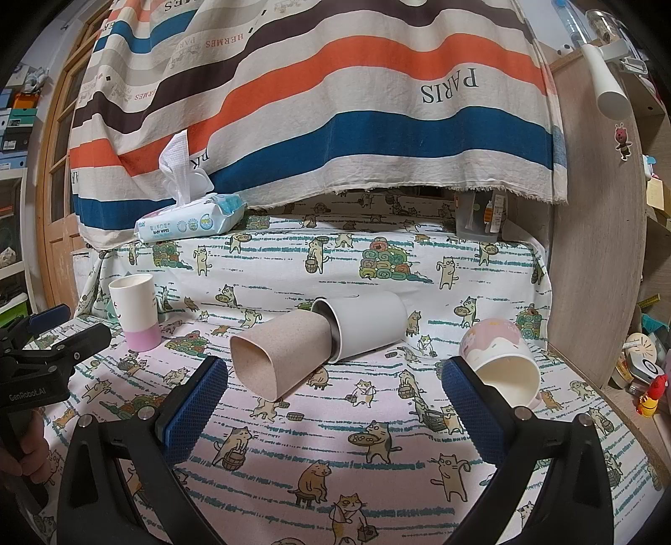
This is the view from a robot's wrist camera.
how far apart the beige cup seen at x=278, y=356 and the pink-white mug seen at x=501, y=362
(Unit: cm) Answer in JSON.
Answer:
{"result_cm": 21.2}
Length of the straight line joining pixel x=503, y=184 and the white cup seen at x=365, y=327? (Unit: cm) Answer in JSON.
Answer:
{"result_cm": 25.9}
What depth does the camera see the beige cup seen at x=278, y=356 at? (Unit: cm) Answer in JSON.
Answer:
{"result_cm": 23.0}
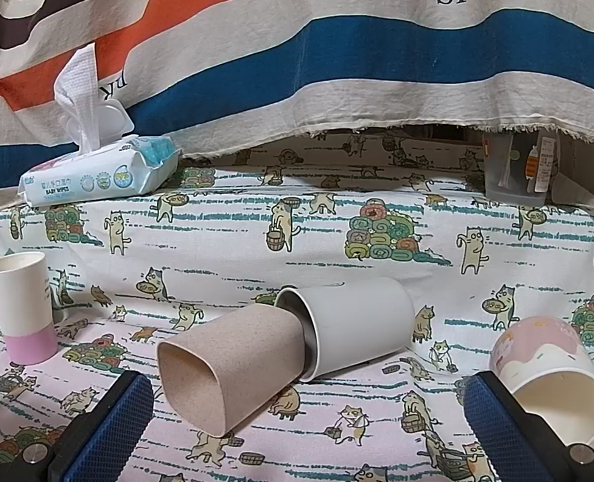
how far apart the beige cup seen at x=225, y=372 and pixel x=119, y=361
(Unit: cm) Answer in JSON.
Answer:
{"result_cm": 16.9}
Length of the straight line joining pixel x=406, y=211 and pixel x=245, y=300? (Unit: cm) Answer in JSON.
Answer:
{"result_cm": 19.5}
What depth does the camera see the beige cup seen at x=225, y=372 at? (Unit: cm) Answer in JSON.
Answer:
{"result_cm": 22.6}
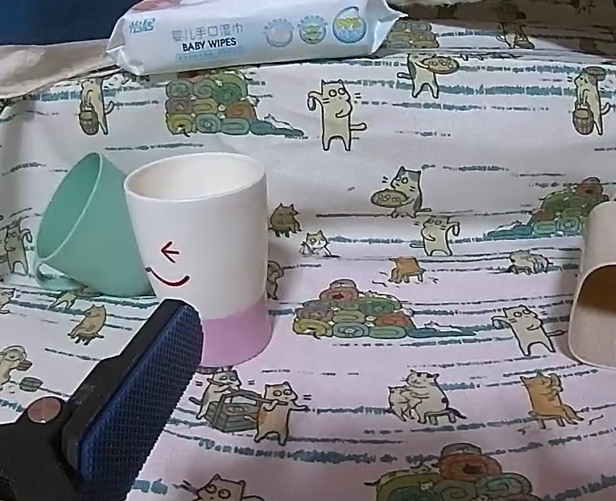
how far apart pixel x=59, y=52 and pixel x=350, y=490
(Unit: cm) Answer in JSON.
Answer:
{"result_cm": 37.8}
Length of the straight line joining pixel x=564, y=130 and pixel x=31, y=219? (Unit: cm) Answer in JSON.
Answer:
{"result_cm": 45.8}
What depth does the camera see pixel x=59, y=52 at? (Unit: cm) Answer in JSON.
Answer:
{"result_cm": 35.5}
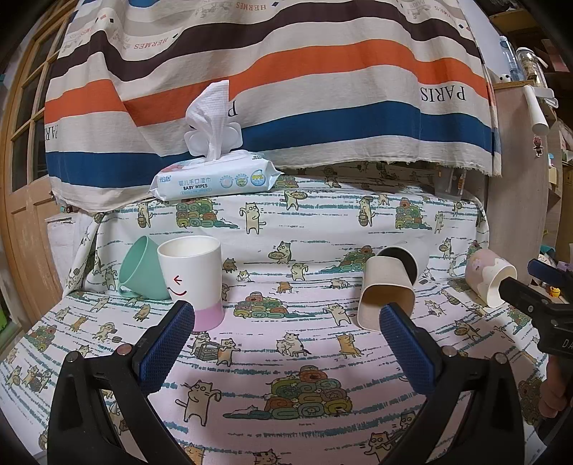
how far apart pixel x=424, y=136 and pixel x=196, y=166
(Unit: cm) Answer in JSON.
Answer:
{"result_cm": 46.2}
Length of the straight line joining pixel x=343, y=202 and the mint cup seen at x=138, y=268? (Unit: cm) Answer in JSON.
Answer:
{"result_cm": 34.3}
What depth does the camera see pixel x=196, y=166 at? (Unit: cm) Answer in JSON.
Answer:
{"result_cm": 32.4}
